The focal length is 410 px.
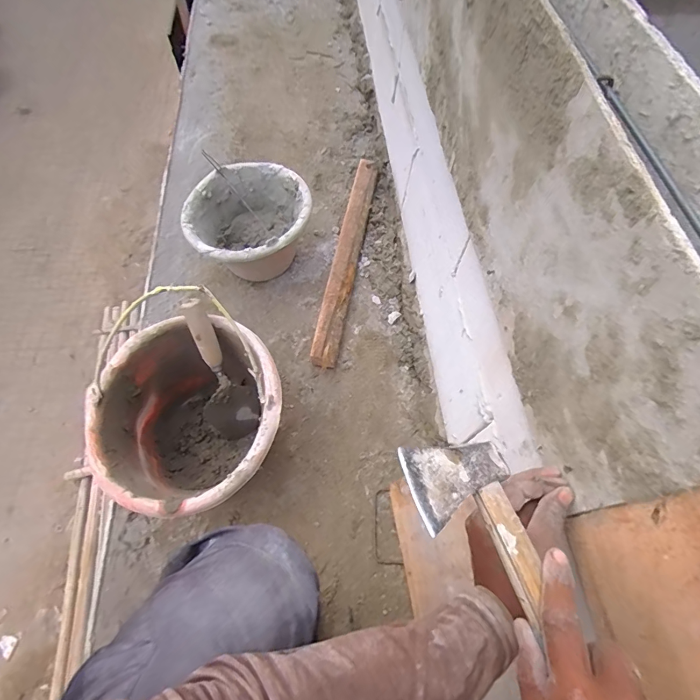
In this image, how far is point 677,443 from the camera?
25.5cm

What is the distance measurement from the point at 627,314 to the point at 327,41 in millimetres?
1520

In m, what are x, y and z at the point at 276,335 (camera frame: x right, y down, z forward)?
(-0.160, -0.032, 0.886)

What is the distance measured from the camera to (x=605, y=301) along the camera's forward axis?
314 millimetres

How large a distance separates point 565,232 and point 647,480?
0.208 m

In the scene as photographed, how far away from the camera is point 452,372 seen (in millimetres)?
699

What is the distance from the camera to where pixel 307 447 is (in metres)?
0.777

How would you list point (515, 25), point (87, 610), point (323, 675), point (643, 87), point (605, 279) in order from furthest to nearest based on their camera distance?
1. point (87, 610)
2. point (515, 25)
3. point (643, 87)
4. point (605, 279)
5. point (323, 675)

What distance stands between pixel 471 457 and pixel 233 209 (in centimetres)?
81.6

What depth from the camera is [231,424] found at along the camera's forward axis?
742 mm

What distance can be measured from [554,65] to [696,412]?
0.312 m

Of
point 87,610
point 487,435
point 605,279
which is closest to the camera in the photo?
point 605,279

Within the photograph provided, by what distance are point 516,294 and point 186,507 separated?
49.7 centimetres

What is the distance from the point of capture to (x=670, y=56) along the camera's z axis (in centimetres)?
34.6

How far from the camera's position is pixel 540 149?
1.268ft

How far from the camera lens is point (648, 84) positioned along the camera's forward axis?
0.367m

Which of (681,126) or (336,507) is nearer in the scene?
(681,126)

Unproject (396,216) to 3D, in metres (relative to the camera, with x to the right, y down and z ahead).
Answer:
(0.116, -0.333, 1.022)

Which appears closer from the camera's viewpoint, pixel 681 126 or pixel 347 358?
pixel 681 126

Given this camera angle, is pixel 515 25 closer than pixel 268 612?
No

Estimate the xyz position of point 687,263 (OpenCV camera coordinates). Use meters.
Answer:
(0.200, -0.051, 0.242)

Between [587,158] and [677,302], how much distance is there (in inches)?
5.64

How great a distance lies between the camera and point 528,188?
0.413 m
